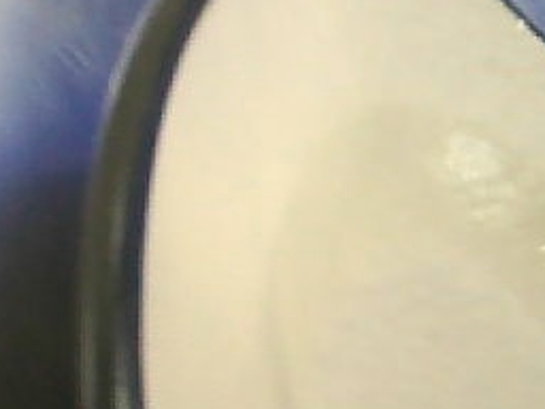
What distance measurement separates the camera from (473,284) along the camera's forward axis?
0.197 metres

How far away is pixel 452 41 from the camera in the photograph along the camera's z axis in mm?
189

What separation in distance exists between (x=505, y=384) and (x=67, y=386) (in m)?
0.081

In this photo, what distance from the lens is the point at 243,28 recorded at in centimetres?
13.6

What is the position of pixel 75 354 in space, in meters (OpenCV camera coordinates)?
(-0.029, 0.022, 0.157)

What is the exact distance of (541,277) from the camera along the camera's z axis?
0.702ft

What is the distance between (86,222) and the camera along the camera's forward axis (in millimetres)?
105

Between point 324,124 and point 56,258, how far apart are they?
0.177 ft

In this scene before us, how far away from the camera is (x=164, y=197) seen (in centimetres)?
11.1

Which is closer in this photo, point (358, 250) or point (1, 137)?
point (358, 250)

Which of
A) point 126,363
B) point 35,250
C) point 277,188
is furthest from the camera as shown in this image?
point 35,250

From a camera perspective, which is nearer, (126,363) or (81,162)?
(126,363)

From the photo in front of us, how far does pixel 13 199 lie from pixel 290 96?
0.068m

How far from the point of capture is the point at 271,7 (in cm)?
14.4

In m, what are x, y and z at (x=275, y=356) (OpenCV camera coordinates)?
(0.000, 0.020, 0.139)

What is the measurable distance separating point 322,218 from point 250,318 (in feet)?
0.110

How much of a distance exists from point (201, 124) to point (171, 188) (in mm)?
14

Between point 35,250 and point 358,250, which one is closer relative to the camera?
point 358,250

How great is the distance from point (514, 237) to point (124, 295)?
5.05 inches

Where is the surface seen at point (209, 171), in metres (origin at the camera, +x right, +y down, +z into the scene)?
(-0.007, -0.004, 0.125)

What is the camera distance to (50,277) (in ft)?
0.597

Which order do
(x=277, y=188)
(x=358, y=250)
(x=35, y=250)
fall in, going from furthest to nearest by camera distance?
(x=35, y=250) → (x=358, y=250) → (x=277, y=188)

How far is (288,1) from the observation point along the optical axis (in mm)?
148
